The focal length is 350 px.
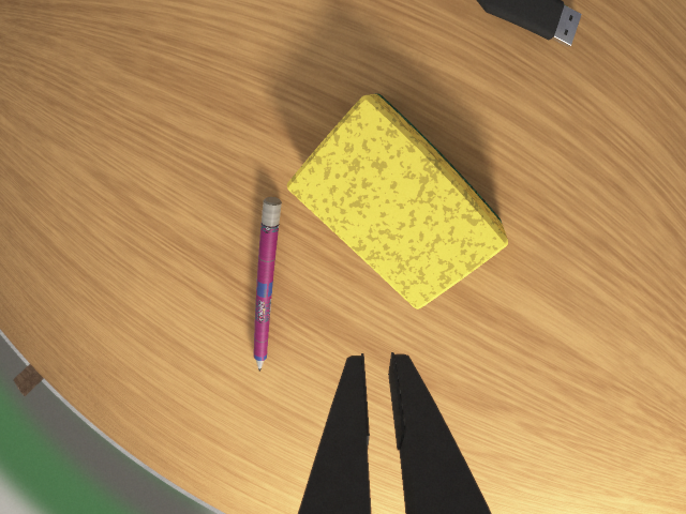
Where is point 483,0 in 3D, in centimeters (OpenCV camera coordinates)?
(6.0, -11.0, 11.3)

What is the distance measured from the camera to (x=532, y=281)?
0.18 m

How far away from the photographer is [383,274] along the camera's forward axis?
0.551 ft

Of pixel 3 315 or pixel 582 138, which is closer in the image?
pixel 582 138

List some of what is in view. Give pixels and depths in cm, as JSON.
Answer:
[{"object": "plug", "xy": [538, 17], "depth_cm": 10.8}, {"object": "sponge", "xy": [398, 202], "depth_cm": 14.9}, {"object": "pen", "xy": [266, 275], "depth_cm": 21.2}]

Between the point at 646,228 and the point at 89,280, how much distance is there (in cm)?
46.6

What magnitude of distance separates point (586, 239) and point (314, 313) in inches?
6.81

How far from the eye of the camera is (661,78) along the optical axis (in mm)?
104

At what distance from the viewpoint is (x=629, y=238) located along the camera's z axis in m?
0.15

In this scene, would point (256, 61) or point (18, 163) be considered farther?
point (18, 163)

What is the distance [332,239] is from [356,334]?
0.07 metres

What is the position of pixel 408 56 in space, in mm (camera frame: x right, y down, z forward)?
(31, -93, 142)

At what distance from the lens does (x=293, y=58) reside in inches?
6.13

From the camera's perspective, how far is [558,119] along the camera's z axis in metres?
0.13

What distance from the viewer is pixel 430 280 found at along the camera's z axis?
0.532 feet

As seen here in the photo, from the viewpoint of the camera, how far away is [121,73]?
0.18 meters

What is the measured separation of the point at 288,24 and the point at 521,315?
20.6cm
